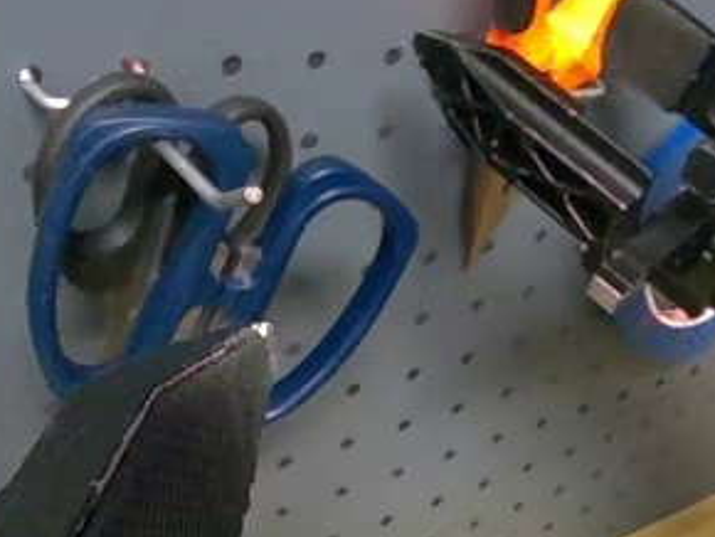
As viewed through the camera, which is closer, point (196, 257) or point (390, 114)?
point (196, 257)

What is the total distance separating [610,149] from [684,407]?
0.297 metres

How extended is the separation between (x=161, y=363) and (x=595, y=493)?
44.9 cm

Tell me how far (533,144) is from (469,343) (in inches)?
5.71

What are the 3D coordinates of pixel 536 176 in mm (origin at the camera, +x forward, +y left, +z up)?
(269, -50, 26)

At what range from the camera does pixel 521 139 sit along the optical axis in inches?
10.46

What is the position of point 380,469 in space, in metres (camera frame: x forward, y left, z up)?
(0.412, -0.011, -0.085)

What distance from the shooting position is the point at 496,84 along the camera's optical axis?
264 millimetres

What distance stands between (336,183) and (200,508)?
20.1 centimetres

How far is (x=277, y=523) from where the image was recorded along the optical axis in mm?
401

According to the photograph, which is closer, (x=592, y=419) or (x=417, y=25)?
(x=417, y=25)

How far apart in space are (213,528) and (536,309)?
1.050 feet

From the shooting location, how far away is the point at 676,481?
53.3 cm

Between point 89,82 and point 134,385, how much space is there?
0.607 feet

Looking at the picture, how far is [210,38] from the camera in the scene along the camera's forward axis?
0.878 feet

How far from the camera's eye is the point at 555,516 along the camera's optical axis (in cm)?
49.3

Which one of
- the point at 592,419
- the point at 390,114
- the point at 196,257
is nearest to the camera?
the point at 196,257

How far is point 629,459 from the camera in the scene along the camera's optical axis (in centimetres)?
50.2

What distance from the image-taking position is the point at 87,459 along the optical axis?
7.5 cm

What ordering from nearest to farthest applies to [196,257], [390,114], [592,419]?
[196,257], [390,114], [592,419]

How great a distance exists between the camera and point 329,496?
15.99 inches

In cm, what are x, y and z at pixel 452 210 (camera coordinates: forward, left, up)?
(33.9, -3.4, 2.0)
